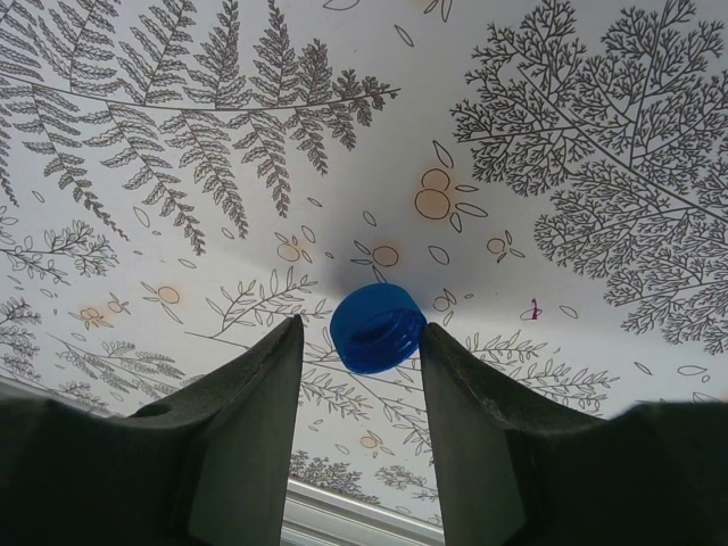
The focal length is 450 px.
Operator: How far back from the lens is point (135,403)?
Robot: Somewhere near 8.5 in.
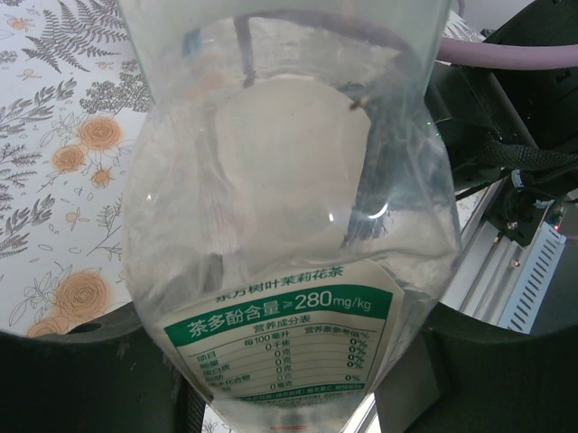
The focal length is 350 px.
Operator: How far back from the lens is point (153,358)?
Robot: Somewhere near 3.0 in.
